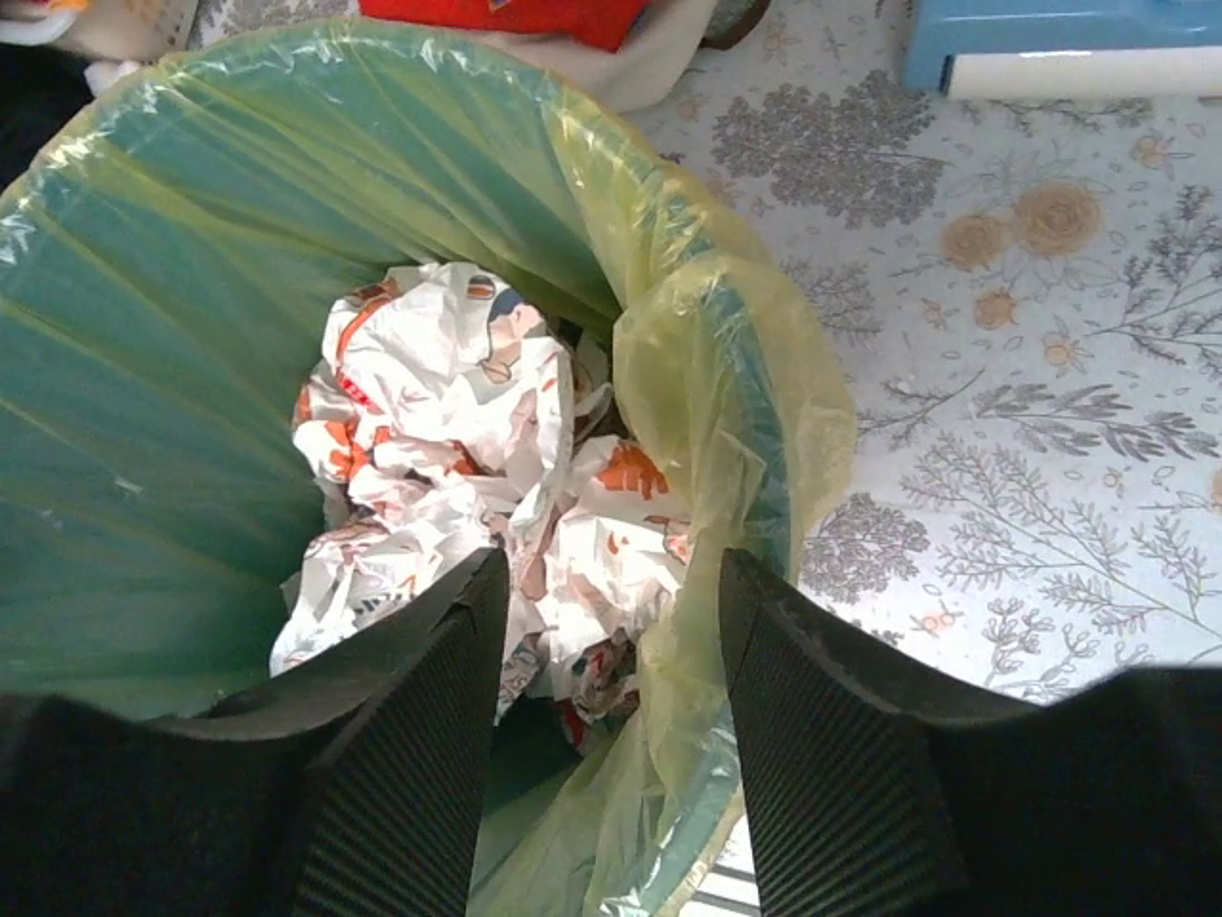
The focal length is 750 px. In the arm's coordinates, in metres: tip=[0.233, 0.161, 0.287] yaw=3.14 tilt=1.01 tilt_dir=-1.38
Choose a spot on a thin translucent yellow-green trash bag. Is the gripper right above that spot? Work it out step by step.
Thin translucent yellow-green trash bag: pixel (252, 180)
Spot straight below the gripper: (766, 548)
Error right in the picture ≈ -0.125 m
Error up in the picture ≈ 0.116 m
Picture right, in the arm's axes = (cos(yaw), sin(yaw)) = (cos(3.14), sin(3.14)) = (-1.000, 0.002)
Picture up, in the arm's axes = (-sin(yaw), cos(yaw)) = (-0.002, -1.000)
Move = error right × picture right + error up × picture up = -0.125 × (-1.000, 0.002) + 0.116 × (-0.002, -1.000) = (0.125, -0.116) m
Target = tip + move = (0.233, 0.161) + (0.125, -0.116) = (0.358, 0.045) m
Length of the move = √(0.125² + (-0.116)²) = 0.171 m
Lined up (within 0.02 m)? 0.171 ≥ 0.02, so no
